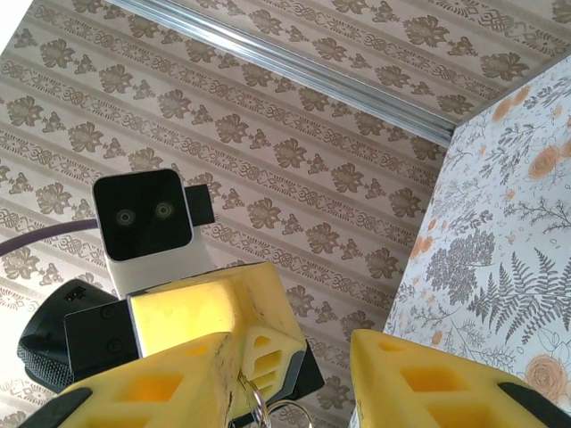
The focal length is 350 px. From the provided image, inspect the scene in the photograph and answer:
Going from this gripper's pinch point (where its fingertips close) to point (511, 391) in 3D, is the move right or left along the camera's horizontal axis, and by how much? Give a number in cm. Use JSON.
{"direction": "right", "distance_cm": 3.8}

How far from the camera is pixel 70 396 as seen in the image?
61 millimetres

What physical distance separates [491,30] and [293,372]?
571 millimetres

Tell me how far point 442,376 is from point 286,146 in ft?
2.33

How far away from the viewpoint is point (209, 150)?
746 mm

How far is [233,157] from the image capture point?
0.75 meters

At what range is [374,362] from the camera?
7.2 centimetres

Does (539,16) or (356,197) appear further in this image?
(356,197)

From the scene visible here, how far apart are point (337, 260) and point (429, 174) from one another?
28.2 centimetres

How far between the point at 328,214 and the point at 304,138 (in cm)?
17.4

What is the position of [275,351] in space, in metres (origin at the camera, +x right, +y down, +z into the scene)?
(-0.004, 0.044, 0.111)

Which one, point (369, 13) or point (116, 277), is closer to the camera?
point (116, 277)

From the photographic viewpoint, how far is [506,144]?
1.604ft

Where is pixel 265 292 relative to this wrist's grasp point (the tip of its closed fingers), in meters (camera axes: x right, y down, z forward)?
(-0.008, -0.011, 0.015)

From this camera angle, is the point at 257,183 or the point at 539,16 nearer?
the point at 539,16

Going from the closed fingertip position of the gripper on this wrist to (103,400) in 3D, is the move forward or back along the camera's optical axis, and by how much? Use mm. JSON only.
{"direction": "back", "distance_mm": 33}

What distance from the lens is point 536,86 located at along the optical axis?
0.47 meters

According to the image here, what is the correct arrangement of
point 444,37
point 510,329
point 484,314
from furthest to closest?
point 444,37 → point 484,314 → point 510,329

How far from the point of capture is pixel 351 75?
0.74m

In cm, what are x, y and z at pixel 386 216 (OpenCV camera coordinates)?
(21.3, 0.5, 75.4)

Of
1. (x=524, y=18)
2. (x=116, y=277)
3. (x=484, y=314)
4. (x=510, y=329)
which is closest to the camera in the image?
(x=116, y=277)

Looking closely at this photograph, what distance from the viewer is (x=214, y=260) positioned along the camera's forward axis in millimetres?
722

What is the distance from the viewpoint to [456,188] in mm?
583

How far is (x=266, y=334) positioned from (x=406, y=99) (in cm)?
74.6

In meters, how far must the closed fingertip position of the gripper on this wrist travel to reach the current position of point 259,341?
0.01

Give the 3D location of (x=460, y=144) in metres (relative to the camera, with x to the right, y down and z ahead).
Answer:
(0.316, -0.126, 0.634)

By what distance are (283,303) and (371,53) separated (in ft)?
2.12
